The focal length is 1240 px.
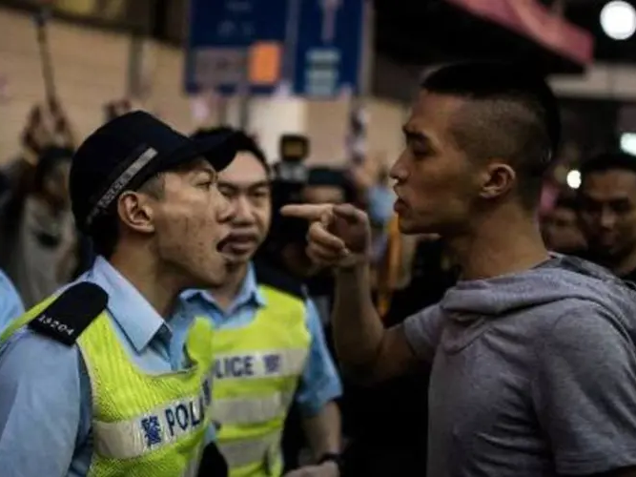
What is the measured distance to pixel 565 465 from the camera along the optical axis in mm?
2259

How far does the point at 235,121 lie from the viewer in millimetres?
13075

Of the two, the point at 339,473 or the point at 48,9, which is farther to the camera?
the point at 48,9

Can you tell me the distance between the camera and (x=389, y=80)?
18879 mm

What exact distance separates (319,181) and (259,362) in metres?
2.74

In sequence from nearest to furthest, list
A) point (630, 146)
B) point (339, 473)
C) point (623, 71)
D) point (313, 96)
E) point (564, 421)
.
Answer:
point (564, 421), point (339, 473), point (313, 96), point (630, 146), point (623, 71)

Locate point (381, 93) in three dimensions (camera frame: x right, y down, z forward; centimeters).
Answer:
(95, -216, 1839)

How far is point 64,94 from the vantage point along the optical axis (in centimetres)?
1096

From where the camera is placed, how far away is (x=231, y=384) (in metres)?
3.77

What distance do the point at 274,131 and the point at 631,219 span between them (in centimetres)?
1018

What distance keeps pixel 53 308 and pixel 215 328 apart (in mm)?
1414

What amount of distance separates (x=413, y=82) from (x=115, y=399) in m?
17.5

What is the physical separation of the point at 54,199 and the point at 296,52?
3145 millimetres

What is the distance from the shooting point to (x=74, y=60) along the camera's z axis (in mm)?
11125

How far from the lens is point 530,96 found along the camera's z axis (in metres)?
2.57

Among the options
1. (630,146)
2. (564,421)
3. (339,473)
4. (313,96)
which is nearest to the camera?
(564,421)

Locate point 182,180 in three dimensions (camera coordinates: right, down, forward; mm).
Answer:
(-308, -131, 2817)

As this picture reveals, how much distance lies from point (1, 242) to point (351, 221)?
4874mm

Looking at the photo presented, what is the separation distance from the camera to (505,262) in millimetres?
2572

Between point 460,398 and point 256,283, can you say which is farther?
point 256,283

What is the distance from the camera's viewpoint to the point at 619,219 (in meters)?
4.44

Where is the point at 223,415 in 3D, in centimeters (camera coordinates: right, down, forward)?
(-29, 53, 375)

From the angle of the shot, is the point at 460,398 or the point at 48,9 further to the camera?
the point at 48,9
